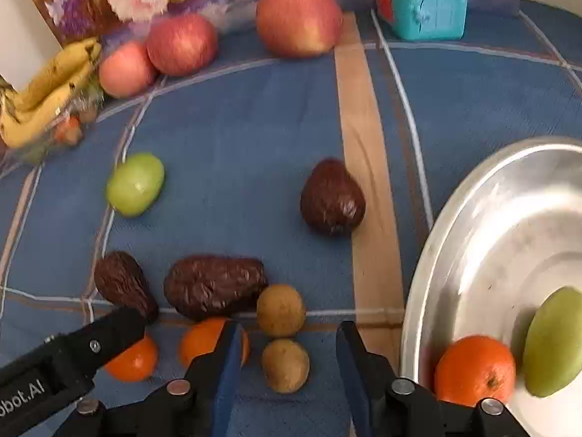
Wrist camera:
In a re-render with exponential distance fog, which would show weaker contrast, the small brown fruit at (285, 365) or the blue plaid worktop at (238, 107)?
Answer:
The blue plaid worktop.
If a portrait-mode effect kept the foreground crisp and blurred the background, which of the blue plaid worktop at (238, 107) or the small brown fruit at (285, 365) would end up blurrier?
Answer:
The blue plaid worktop.
